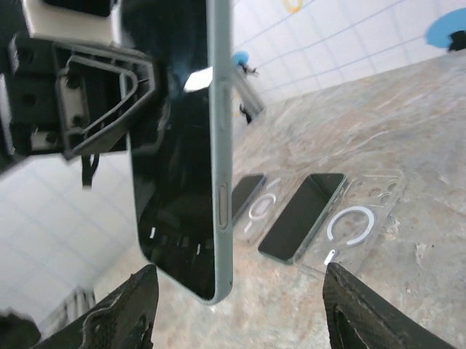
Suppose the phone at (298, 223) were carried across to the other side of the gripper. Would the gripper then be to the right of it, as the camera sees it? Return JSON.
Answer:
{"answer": "yes"}
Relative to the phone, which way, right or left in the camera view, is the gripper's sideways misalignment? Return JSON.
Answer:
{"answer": "left"}
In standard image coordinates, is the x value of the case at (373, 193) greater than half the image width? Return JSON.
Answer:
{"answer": "yes"}
